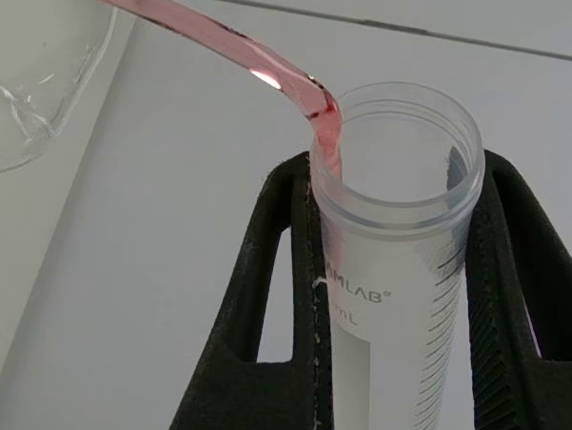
[request] How far off is the spot at pixel (118, 31) from whoever took this picture?
[a] 0.262 metres [b] 0.397 metres [c] 0.600 metres [d] 0.173 metres
[reply] [b]
[request] How far off is the spot at pixel (387, 278) from whoever took this picture?
[a] 0.153 metres [b] 0.225 metres
[reply] [a]
[request] How far off is the spot at pixel (354, 278) from whoever took this picture?
[a] 0.156 metres [b] 0.109 metres
[reply] [a]
[request] How far off is the spot at pixel (478, 102) from whoever took this picture?
[a] 0.396 metres [b] 0.846 metres
[reply] [a]
[request] How far off is the spot at pixel (380, 51) from whoever took this picture?
[a] 1.759 metres [b] 0.200 metres [c] 0.852 metres [d] 0.412 metres
[reply] [d]
